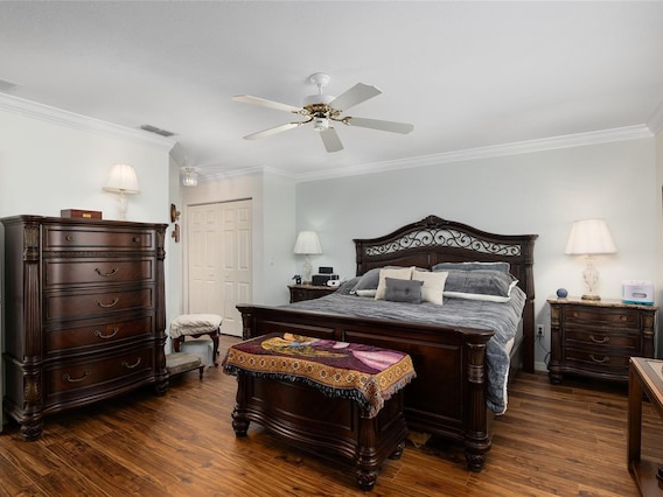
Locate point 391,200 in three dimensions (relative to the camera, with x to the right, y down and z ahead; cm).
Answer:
(80, -65, 501)

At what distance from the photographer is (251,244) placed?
17.9 feet

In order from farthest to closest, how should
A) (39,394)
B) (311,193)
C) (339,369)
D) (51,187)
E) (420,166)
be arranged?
(311,193) → (420,166) → (51,187) → (39,394) → (339,369)

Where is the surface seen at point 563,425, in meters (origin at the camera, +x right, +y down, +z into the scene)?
(1.70, 1.30, 2.75)

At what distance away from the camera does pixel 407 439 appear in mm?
2574

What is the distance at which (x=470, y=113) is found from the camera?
3.27 m

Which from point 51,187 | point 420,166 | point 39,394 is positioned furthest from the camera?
point 420,166

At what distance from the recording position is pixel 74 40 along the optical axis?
2.11m

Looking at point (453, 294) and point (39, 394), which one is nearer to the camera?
point (39, 394)

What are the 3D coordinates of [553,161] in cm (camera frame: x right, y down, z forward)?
(239, -93, 403)

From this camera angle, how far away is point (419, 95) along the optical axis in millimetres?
2875

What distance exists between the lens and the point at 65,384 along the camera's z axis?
2797 millimetres

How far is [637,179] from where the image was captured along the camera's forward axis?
366cm

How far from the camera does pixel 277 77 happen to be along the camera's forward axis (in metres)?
2.55

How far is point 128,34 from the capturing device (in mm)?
2061

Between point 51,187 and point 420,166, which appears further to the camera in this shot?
point 420,166

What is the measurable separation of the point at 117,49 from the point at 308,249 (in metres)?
3.46

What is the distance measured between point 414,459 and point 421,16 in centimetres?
252

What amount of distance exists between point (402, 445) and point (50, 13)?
3.08 m

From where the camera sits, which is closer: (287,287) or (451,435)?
(451,435)

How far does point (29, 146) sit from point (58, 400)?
6.57 ft

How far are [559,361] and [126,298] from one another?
13.2 ft

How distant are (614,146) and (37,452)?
544 cm
